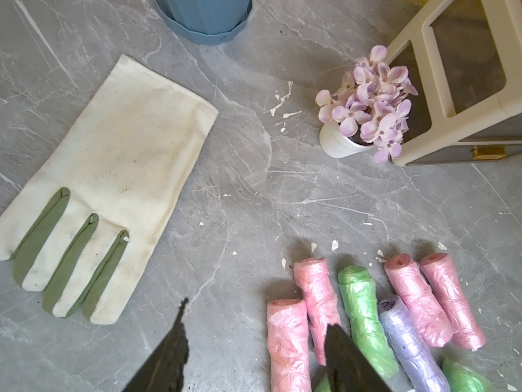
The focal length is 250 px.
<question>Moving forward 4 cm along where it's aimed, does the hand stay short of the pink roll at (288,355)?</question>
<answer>yes</answer>
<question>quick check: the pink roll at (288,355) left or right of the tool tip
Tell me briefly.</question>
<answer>Relative to the end effector, the pink roll at (288,355) falls on the right.</answer>
